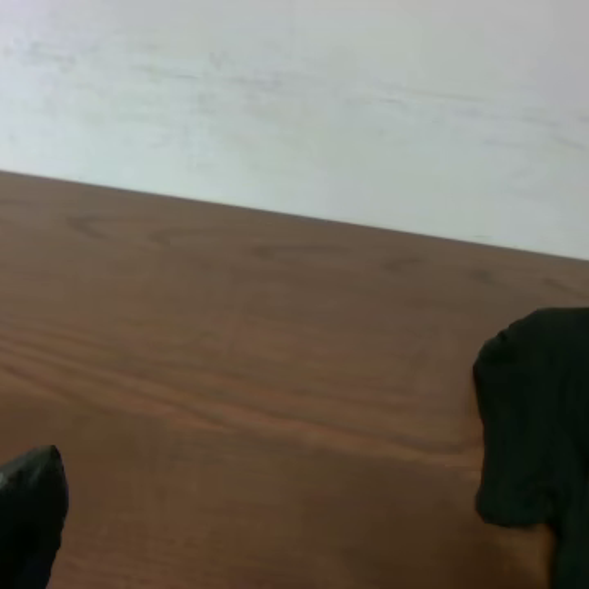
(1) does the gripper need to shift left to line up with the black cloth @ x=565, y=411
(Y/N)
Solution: N
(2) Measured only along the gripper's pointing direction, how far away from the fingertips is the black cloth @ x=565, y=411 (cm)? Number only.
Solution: 18.8
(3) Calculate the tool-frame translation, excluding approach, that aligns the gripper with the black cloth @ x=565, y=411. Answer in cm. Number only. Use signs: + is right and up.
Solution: (14.4, -12.5)
